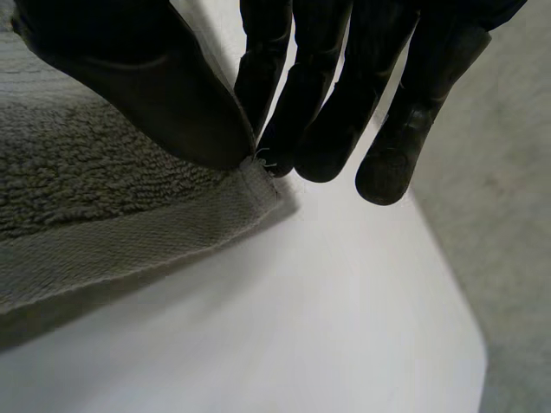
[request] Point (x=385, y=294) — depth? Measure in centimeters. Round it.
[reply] About 36 cm from the camera.
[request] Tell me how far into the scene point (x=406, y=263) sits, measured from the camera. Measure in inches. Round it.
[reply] About 17 in from the camera.
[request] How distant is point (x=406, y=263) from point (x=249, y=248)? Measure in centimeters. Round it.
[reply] 26 cm or so.
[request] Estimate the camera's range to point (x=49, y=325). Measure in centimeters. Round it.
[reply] Point (x=49, y=325) sits about 15 cm away.
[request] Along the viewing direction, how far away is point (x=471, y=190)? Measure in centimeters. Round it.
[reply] Roughly 50 cm.
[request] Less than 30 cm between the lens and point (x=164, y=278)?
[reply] Yes
